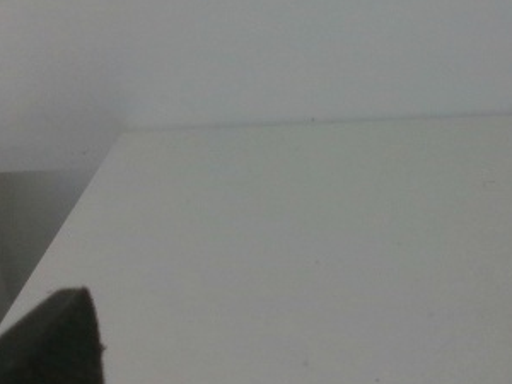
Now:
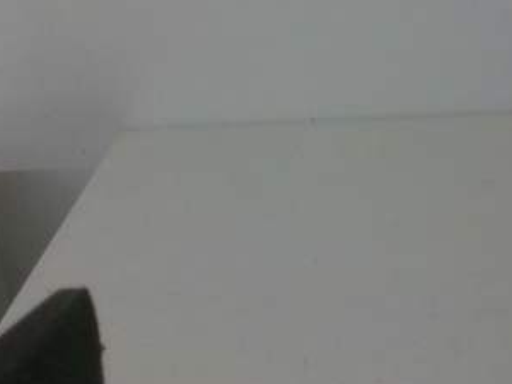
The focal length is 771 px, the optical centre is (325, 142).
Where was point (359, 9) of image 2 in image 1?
[359, 10]
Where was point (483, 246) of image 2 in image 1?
[484, 247]
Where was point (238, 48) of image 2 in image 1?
[238, 49]
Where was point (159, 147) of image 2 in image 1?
[160, 148]
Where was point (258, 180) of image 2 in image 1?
[259, 180]
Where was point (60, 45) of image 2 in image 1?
[61, 46]
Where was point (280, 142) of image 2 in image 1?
[281, 143]
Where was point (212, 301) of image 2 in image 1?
[213, 301]
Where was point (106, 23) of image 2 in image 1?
[107, 24]
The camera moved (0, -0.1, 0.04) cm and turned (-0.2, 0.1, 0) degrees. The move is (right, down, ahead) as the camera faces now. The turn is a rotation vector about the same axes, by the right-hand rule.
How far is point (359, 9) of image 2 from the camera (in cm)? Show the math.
Match in image 1: (359, 10)
Lens distortion: small
Without the rotation = (359, 10) rotated by (0.2, -0.1, 0) degrees = (358, 7)
Disparity in y = 7 - 9 = -2 px, too small to triangulate
Depth: about 60.0 cm
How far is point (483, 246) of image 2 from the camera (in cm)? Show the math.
Match in image 1: (484, 247)
Lens distortion: small
Without the rotation = (484, 247) rotated by (0.2, -0.1, 0) degrees = (483, 244)
Disparity in y = 244 - 246 = -2 px, too small to triangulate
Depth: about 46.6 cm
